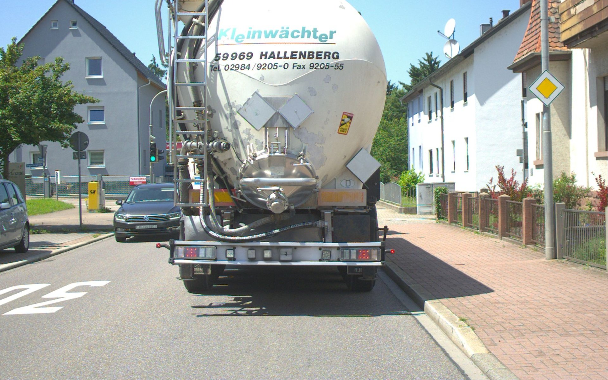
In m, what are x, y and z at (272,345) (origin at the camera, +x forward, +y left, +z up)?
(9.85, 0.26, -1.44)

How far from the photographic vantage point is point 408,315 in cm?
1201

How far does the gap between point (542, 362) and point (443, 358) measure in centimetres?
87

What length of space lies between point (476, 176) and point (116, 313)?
1326 inches

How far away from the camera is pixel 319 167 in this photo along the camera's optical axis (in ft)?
37.7

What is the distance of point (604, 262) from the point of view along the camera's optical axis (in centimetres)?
1517

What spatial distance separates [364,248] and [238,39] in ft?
8.52

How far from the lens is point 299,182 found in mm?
11273

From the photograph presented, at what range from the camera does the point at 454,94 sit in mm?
50449

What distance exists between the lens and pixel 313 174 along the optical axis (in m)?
11.6

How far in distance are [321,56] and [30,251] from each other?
1323cm

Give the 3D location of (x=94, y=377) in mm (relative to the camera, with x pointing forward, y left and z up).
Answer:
(8212, 1573, -1441)

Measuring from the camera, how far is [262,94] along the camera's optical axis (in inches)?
452

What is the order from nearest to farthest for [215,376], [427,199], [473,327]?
[215,376]
[473,327]
[427,199]

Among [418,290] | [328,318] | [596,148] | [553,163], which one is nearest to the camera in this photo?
[328,318]

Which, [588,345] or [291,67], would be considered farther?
[291,67]

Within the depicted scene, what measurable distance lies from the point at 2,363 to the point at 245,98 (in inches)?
156

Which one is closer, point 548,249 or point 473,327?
point 473,327

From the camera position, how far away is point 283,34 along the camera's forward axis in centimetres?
1160

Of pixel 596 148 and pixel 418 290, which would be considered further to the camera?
pixel 596 148

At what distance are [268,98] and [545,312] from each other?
362cm

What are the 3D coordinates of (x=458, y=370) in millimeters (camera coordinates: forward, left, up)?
(8610, -1243, -1456)

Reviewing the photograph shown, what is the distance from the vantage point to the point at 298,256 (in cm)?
1159
